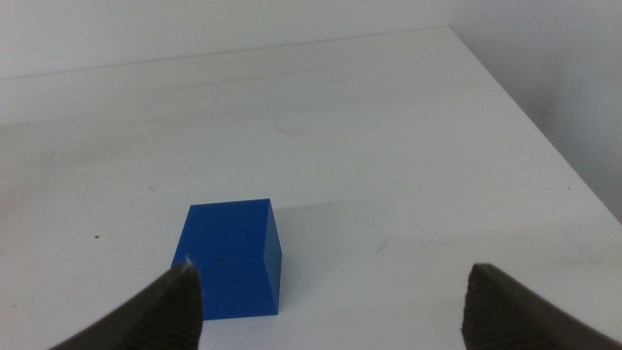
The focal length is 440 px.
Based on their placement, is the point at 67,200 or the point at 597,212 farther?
the point at 67,200

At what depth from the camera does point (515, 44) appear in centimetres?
63.0

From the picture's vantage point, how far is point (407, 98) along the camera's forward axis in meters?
0.466

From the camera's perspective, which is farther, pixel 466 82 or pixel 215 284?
pixel 466 82

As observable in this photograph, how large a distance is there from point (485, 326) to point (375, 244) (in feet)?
0.667

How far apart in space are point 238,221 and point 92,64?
478 mm

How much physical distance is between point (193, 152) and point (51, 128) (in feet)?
0.620

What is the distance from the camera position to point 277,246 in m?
0.291

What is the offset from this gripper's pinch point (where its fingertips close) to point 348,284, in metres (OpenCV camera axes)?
(0.018, 0.040, 0.166)

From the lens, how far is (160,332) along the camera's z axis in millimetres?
89

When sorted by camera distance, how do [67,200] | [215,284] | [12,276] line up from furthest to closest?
[67,200]
[12,276]
[215,284]

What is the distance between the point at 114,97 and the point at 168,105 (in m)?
0.083

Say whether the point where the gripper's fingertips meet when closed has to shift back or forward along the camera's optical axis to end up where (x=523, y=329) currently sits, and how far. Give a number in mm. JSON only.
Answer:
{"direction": "back", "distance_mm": 29}

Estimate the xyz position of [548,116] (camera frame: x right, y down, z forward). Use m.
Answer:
(0.345, -0.084, 0.641)

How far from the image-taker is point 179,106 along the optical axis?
0.504m

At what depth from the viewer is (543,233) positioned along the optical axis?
0.988 ft

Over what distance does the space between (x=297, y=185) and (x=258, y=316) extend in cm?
12.6

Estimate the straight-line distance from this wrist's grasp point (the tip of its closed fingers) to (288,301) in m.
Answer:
0.169

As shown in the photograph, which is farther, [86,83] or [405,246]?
[86,83]

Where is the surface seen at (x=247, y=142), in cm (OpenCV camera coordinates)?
(-6.2, -3.1, 43.0)

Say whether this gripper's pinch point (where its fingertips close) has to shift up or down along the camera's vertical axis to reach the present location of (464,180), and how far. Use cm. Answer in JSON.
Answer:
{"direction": "up", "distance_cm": 2.7}

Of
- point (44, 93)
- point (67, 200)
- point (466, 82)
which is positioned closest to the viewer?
point (67, 200)

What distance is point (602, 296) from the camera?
0.851ft

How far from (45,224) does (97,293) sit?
105 millimetres

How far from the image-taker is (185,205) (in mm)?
365

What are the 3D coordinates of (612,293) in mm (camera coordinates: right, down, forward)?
(178, 70, 260)

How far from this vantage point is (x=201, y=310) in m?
0.117
